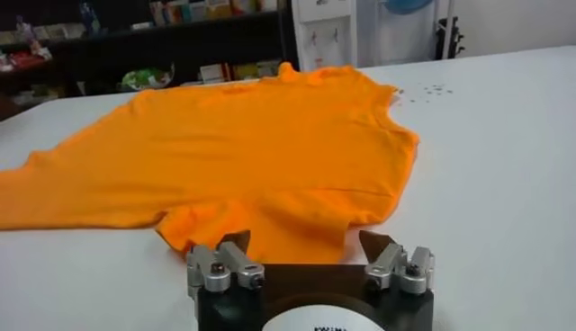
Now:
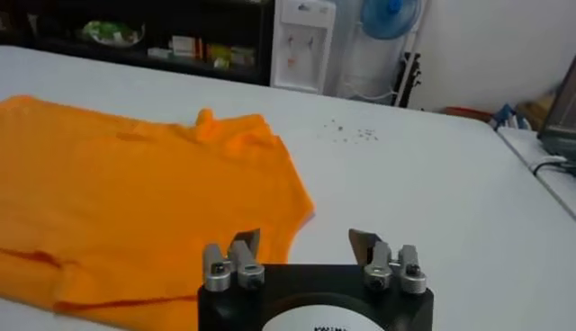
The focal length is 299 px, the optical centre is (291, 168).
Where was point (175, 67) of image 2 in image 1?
hidden
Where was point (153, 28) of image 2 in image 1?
[181, 66]
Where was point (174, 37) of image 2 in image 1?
[201, 68]
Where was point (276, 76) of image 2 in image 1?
hidden
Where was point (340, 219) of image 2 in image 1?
[444, 183]
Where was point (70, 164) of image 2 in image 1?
[113, 185]
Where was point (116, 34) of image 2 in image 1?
[150, 78]
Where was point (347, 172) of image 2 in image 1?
[430, 131]
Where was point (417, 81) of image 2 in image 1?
[459, 47]
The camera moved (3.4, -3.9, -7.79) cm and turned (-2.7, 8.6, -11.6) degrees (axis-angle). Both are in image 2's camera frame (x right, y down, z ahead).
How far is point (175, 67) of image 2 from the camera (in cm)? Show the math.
Same point in image 1: hidden, so can't triangulate
Estimated depth ≈ 174.1 cm
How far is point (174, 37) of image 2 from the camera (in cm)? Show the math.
Same point in image 1: (201, 68)
Lens distortion: small
Corrected for the turn = (201, 68) rotated by (2.7, -8.6, 11.6) degrees = (173, 24)
Parallax in y = 24 − 37 = -13 px
Pixels from centre = 24 − 168 = -144 px
Depth = (focal length × move down − pixels from centre × move ahead) ÷ parallax = (299 × (-3.9) − (-144) × (-7.79)) ÷ (-13) = (-1166.1 − 1121.76) ÷ (-13) = -2287.86 ÷ (-13) = 176.0 cm
